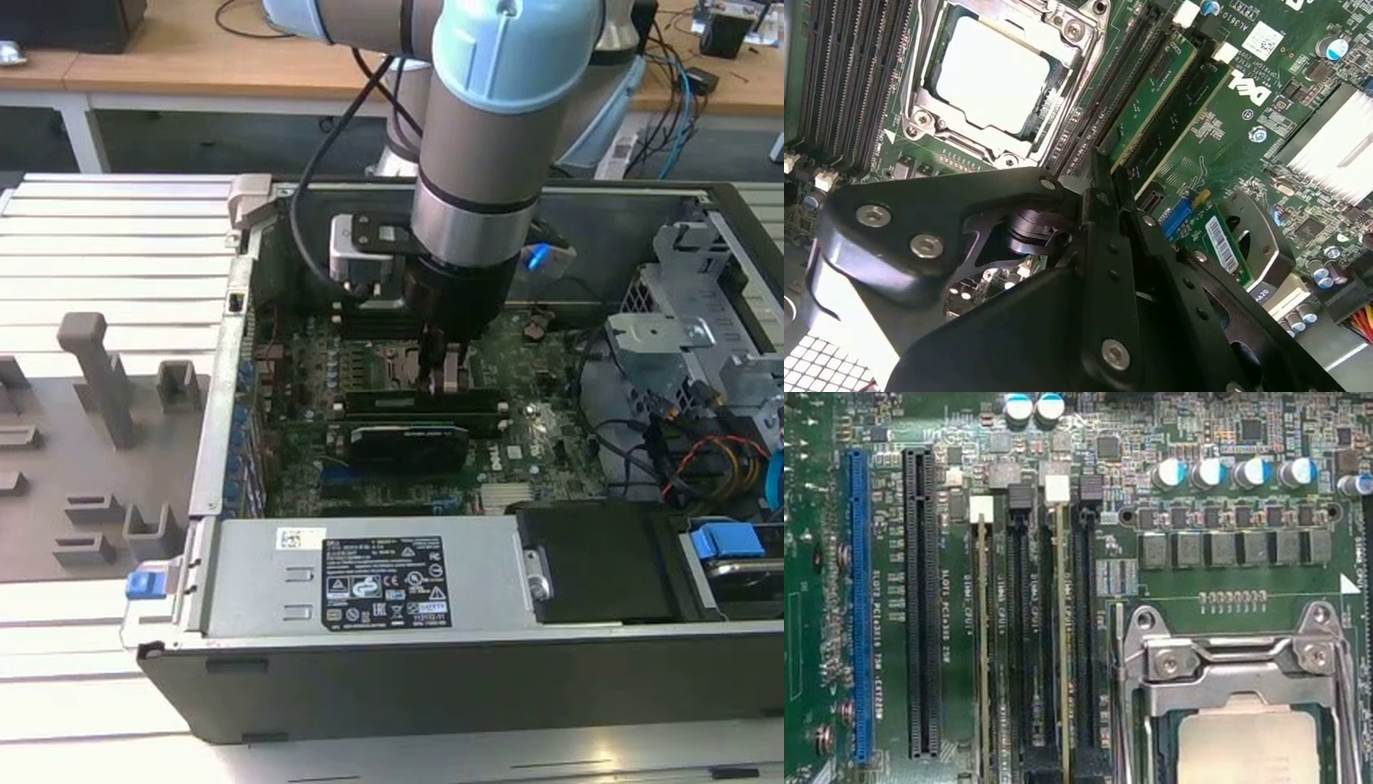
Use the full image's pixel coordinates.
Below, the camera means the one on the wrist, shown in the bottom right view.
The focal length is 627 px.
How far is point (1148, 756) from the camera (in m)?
0.187
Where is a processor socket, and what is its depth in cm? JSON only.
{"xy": [1249, 754], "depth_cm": 18.5}
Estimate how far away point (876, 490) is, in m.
0.189
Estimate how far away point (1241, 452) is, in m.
0.196
